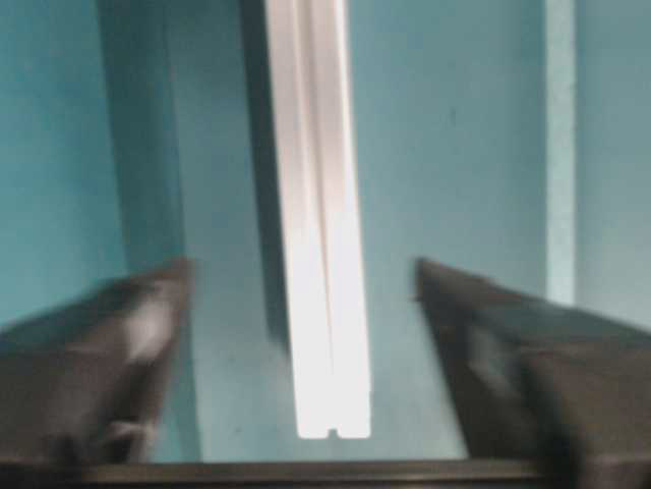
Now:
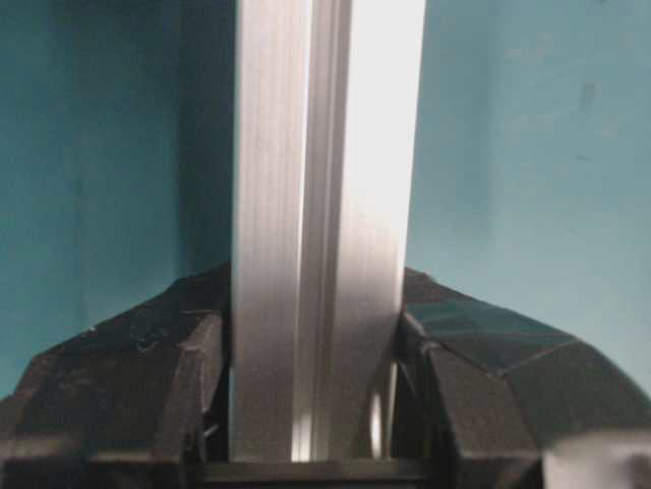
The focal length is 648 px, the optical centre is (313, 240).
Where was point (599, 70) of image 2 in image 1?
[459, 99]
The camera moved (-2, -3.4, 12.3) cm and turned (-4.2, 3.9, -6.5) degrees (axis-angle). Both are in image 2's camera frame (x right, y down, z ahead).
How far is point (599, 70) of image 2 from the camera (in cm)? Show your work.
Match in image 1: (459, 99)
Lens distortion: small
Corrected for the turn = (459, 99) rotated by (4.2, -3.9, 6.5) degrees = (433, 66)
Shift in x = 433 - 599 = -166 px
Pixels from centre = 433 - 313 = 120 px
Depth = (focal length * move right - pixels from centre * move ahead) / shift = (648 * (-2) - 120 * 12.3) / (-166) = (-1296 - 1476) / (-166) = -2772 / (-166) = 16.7 cm
